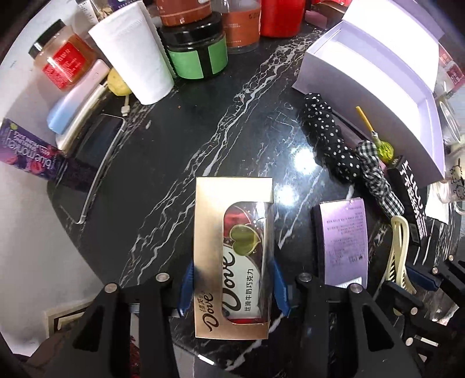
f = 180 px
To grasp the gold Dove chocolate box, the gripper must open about 42 mm.
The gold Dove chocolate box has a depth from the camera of 94 mm.
